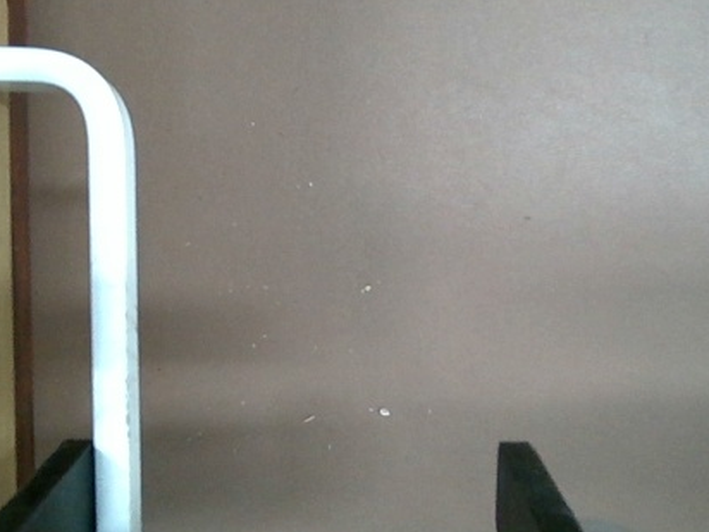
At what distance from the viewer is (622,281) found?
0.294m

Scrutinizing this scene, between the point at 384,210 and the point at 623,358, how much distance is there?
12.3 centimetres

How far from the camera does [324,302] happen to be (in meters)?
0.289

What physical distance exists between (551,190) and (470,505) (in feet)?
0.465

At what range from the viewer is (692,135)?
0.291 meters

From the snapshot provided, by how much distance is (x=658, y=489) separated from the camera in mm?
301

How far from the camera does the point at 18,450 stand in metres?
0.154

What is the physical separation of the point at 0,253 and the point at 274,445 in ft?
0.567

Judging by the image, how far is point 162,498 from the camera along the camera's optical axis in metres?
0.293

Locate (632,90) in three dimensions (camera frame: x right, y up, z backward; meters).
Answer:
(0.122, 0.077, -0.288)

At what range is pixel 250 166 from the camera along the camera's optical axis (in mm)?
284

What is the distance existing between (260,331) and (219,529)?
0.289 feet

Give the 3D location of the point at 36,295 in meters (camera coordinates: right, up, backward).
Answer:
(-0.136, -0.012, -0.284)

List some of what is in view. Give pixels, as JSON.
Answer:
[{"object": "handle", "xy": [116, 321]}]

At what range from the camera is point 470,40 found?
284mm
